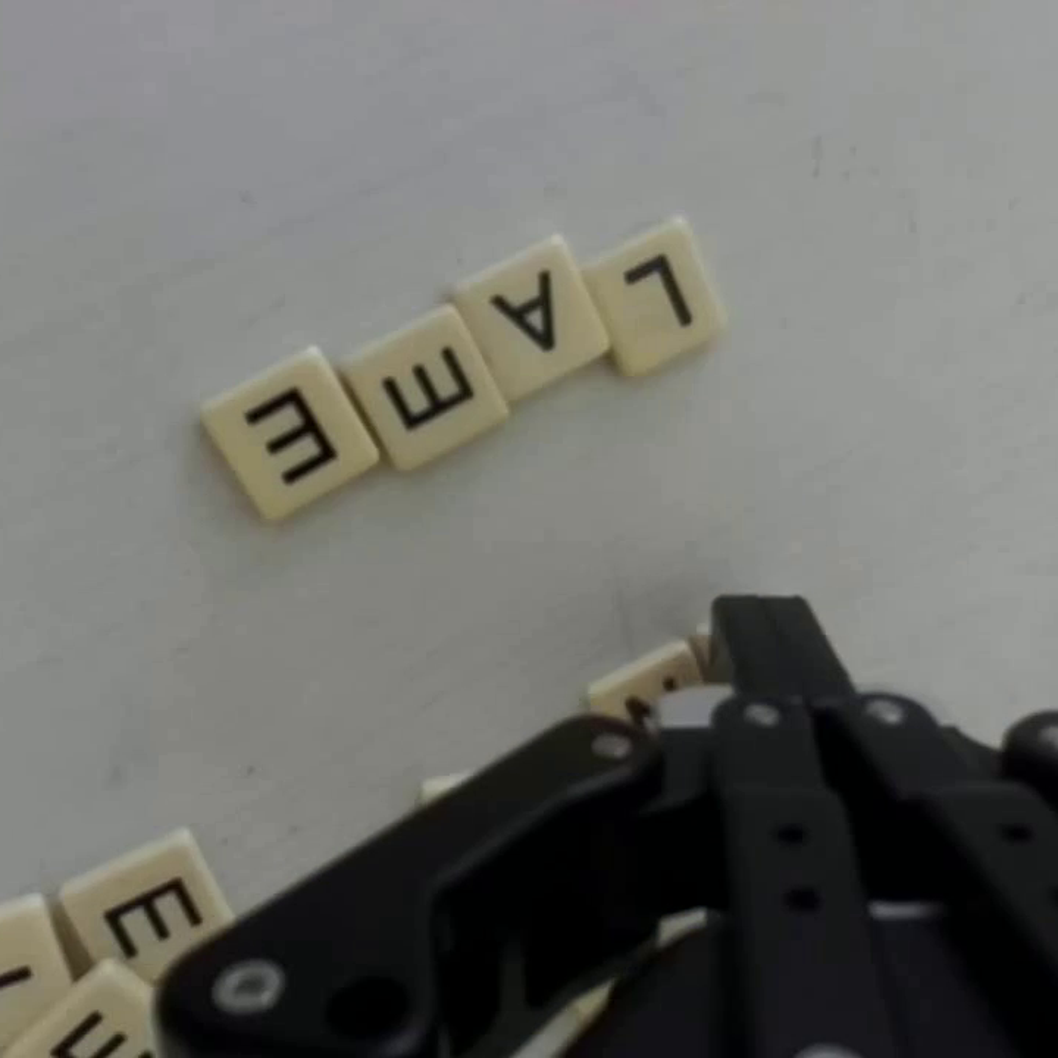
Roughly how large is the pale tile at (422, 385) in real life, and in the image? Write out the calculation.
Real size ≈ 1.9 cm
Edge pixels: (394, 332), (456, 447)
Size in the image = sqrt((456 - 394)^2 + (447 - 332)^2) = 131 px
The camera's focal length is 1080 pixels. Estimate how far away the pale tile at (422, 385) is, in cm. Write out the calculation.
Distance = focal length * real size / size in the image = 1080 * 1.9 / 131 = 15.7 cm
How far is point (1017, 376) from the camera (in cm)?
19.1
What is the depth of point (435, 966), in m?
0.091
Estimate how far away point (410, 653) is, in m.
0.163
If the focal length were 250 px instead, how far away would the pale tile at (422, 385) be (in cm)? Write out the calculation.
Distance = focal length * real size / size in the image = 250 * 1.9 / 131 = 3.6 cm
